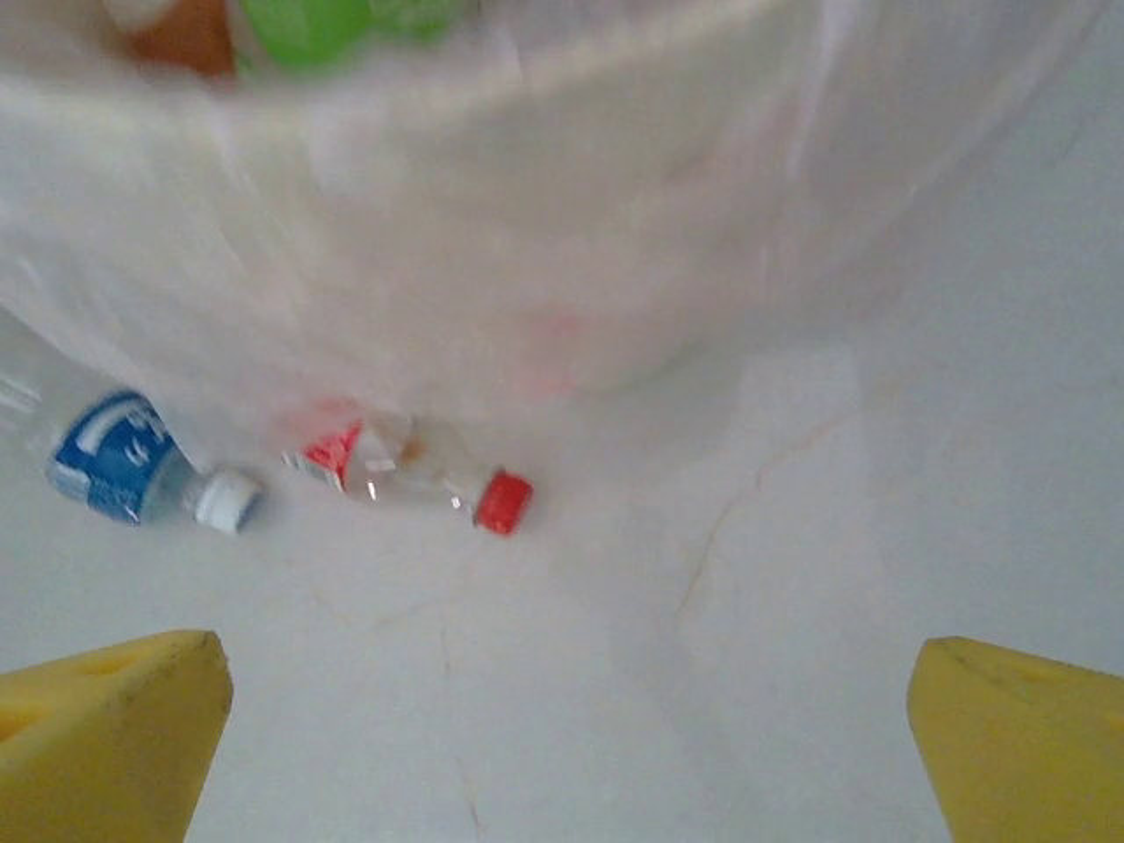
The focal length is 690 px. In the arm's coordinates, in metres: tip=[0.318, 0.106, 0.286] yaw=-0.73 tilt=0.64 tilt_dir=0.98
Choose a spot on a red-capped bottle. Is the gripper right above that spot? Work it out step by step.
Red-capped bottle: at (413, 469)
Spot straight below the gripper: (615, 570)
Error right in the image ≈ -0.110 m
Error up in the image ≈ 0.052 m
Image right, in the arm's axes = (cos(yaw), sin(yaw)) = (cos(-0.73), sin(-0.73)) = (0.745, -0.667)
Image up, in the arm's axes = (-sin(yaw), cos(yaw)) = (0.667, 0.745)
Move = error right · image right + error up · image up = -0.110 · (0.745, -0.667) + 0.052 · (0.667, 0.745) = (-0.047, 0.112) m
New position = tip + move = (0.318, 0.106) + (-0.047, 0.112) = (0.271, 0.218) m
Length of the move = √((-0.047)² + 0.112²) = 0.121 m
Lined up (within 0.02 m)? 0.121 ≥ 0.02, so no
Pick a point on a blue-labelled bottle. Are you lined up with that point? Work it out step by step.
Blue-labelled bottle: at (115, 461)
Spot straight below the gripper: (615, 570)
Error right in the image ≈ -0.244 m
Error up in the image ≈ 0.051 m
Image right, in the arm's axes = (cos(yaw), sin(yaw)) = (cos(-0.73), sin(-0.73)) = (0.745, -0.667)
Image up, in the arm's axes = (-sin(yaw), cos(yaw)) = (0.667, 0.745)
Move = error right · image right + error up · image up = -0.244 · (0.745, -0.667) + 0.051 · (0.667, 0.745) = (-0.148, 0.201) m
New position = tip + move = (0.318, 0.106) + (-0.148, 0.201) = (0.170, 0.307) m
Length of the move = √((-0.148)² + 0.201²) = 0.250 m
Lined up (within 0.02 m)? 0.250 ≥ 0.02, so no
